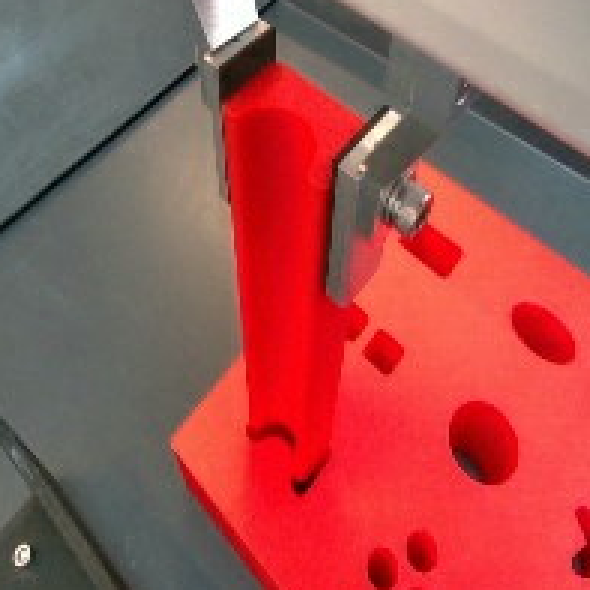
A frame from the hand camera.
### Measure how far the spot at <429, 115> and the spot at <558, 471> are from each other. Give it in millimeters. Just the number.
191

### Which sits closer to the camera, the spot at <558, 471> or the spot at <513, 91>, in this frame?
spot at <513, 91>

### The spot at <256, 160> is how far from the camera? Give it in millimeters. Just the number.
136

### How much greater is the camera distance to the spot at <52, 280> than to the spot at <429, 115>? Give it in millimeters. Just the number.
242

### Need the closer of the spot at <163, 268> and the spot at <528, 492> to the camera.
spot at <528, 492>

